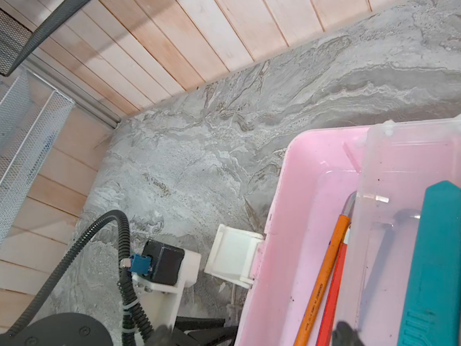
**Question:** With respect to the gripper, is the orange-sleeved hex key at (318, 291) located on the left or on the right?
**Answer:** Going by the photo, right.

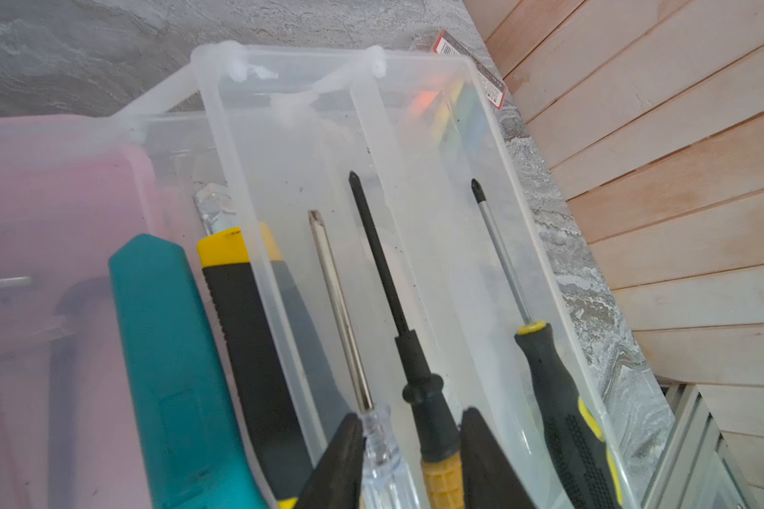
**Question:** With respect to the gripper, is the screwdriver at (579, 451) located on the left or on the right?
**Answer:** Going by the photo, right.

